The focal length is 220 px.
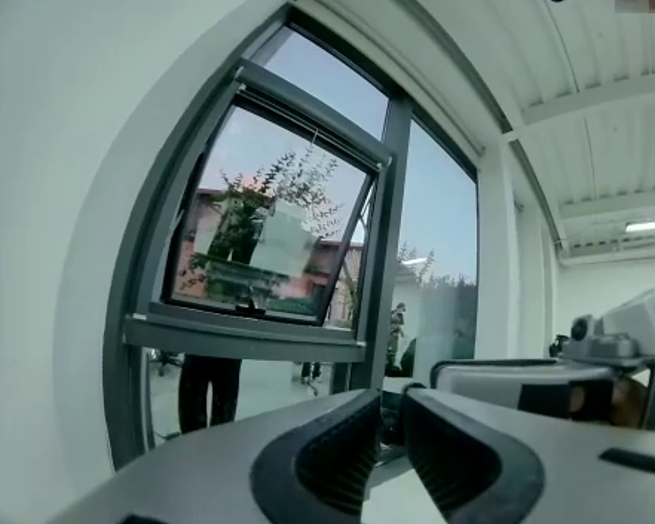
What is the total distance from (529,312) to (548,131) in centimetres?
174.7

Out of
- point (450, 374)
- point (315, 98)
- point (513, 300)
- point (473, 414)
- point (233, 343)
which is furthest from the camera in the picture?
point (513, 300)

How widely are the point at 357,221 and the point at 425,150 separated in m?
0.858

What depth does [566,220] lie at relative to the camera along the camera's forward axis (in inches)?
71.18

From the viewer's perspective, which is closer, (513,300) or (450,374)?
(450,374)

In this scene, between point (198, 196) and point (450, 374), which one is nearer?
point (450, 374)

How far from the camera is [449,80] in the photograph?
1069 mm

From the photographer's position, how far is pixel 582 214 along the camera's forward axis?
5.251 ft

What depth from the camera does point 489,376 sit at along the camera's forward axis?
8.4 centimetres

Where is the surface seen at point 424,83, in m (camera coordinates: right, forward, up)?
(0.517, 1.101, 1.121)

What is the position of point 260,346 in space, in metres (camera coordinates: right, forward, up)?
(-0.201, 0.641, -0.241)

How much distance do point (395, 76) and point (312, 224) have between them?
1014 mm

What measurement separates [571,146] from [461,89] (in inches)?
52.05

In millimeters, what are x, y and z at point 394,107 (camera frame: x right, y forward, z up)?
(340, 1144, 918)

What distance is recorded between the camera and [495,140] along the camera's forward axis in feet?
4.334

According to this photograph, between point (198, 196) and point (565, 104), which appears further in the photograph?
point (565, 104)

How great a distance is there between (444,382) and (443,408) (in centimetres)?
3.7

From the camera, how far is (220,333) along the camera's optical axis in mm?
598

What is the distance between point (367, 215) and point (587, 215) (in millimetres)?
3011

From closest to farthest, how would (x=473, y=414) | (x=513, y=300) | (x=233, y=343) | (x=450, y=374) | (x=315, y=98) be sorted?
(x=473, y=414) → (x=450, y=374) → (x=233, y=343) → (x=315, y=98) → (x=513, y=300)

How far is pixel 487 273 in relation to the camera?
1174mm

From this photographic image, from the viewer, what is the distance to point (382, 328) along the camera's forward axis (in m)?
0.787

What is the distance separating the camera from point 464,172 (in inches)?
58.94
